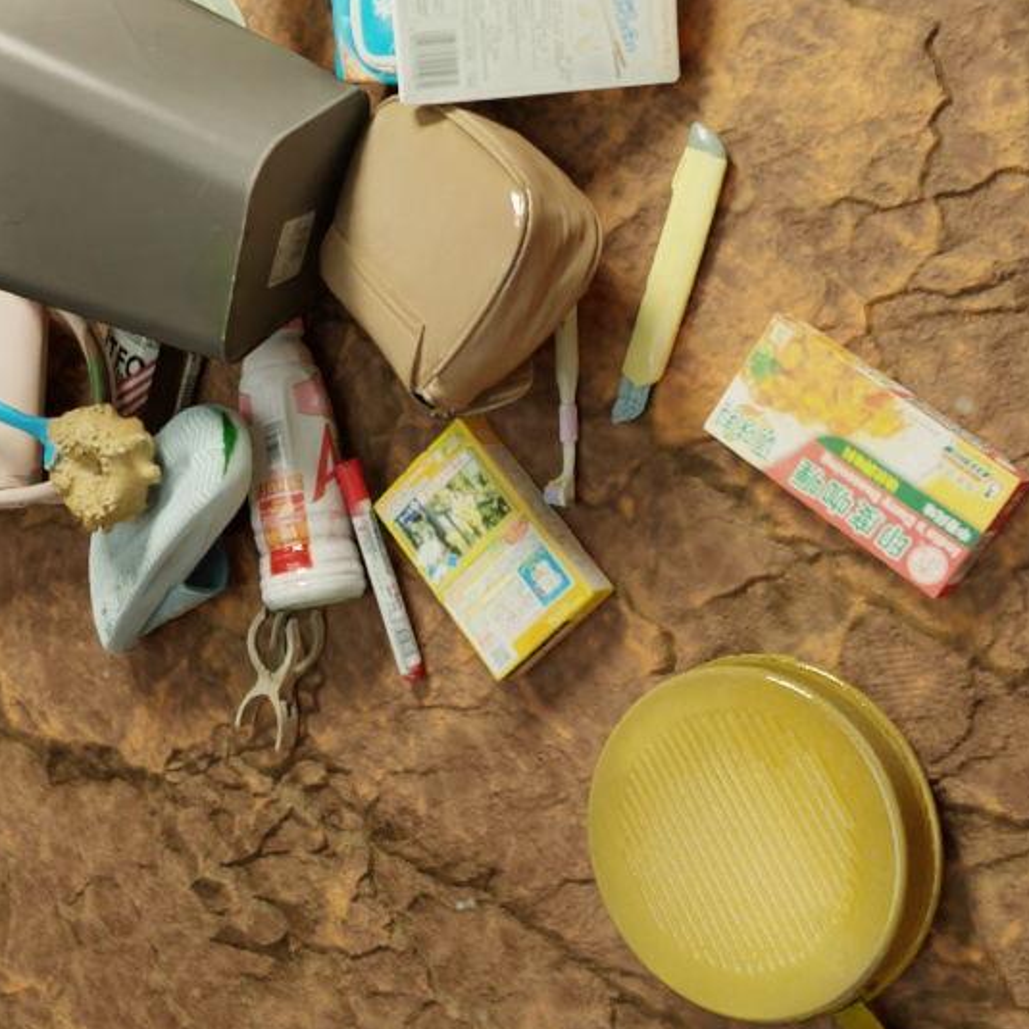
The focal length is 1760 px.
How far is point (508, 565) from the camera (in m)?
1.056
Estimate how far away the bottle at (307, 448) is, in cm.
114.2
